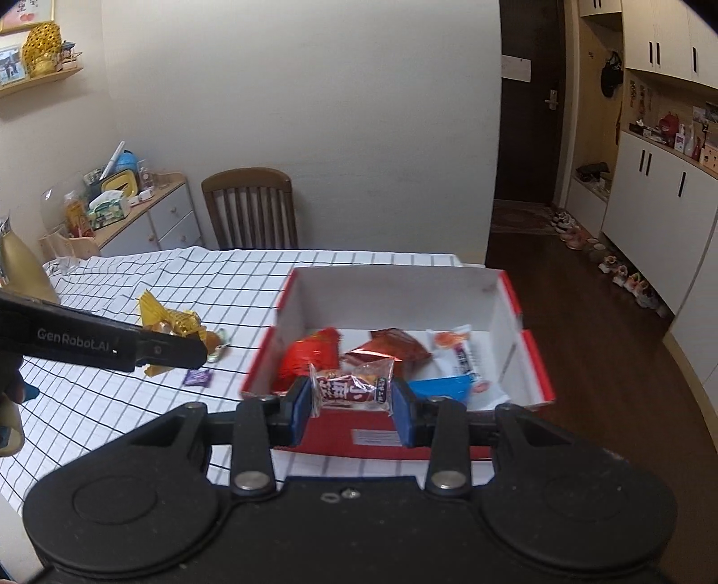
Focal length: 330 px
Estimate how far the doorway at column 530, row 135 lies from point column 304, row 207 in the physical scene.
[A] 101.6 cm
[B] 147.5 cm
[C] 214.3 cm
[C] 214.3 cm
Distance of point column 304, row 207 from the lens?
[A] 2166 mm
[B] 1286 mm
[B] 1286 mm
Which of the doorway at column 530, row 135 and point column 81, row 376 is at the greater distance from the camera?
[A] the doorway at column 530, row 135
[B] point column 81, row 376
[A] the doorway at column 530, row 135
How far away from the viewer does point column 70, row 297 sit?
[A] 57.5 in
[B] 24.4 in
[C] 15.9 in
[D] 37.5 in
[B] 24.4 in
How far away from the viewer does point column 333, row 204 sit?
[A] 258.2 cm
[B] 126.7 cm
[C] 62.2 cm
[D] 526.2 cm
[B] 126.7 cm
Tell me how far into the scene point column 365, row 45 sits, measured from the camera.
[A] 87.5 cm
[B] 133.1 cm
[A] 87.5 cm
